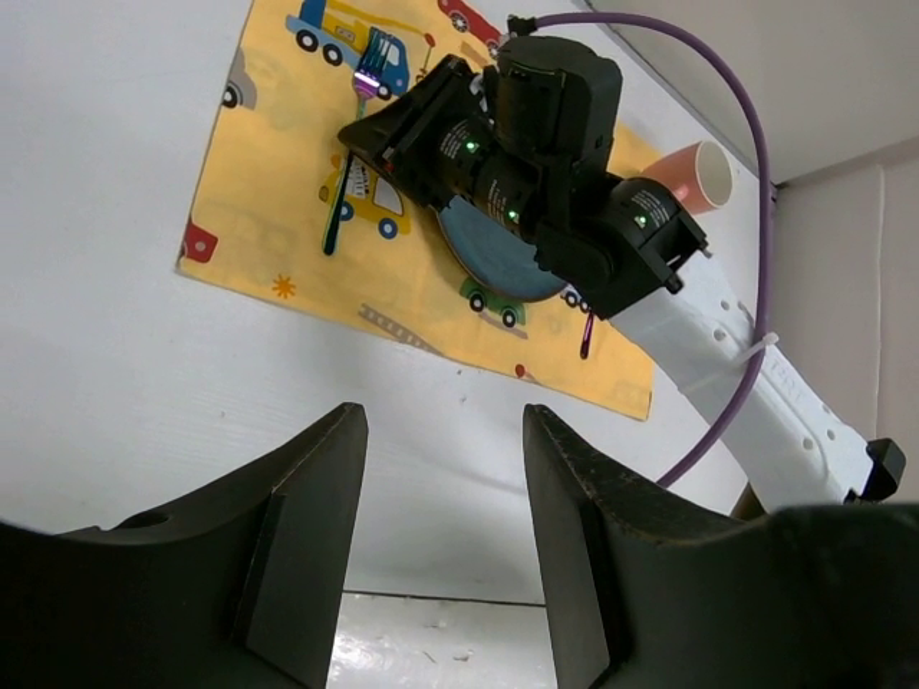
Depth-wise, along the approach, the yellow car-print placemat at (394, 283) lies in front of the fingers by 11 in.
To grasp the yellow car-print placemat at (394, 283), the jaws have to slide left.
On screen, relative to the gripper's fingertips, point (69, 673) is lower.
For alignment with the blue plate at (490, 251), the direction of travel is right.
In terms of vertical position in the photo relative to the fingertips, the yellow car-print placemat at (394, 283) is further up.
